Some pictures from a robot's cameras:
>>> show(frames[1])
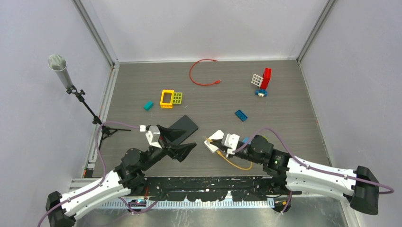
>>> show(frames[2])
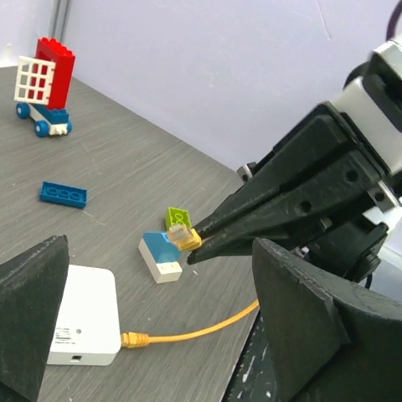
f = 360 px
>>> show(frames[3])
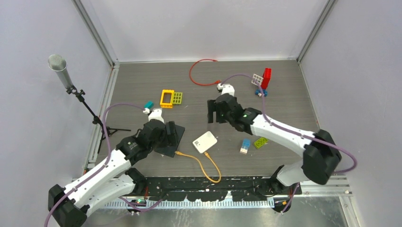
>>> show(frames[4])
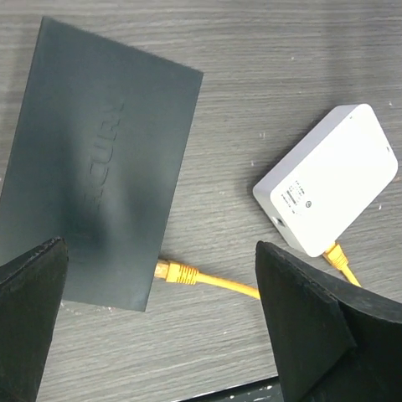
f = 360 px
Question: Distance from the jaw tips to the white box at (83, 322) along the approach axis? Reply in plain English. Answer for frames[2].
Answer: I'd say 0.05 m.

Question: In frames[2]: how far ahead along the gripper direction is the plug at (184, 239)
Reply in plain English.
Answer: About 0.03 m along the axis.

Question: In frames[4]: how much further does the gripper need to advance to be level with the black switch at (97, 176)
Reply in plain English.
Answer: Something like 0.07 m.

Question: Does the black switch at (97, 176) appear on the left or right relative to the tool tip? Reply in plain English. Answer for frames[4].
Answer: Left, I think.

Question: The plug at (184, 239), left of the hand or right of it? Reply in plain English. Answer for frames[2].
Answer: That's right.

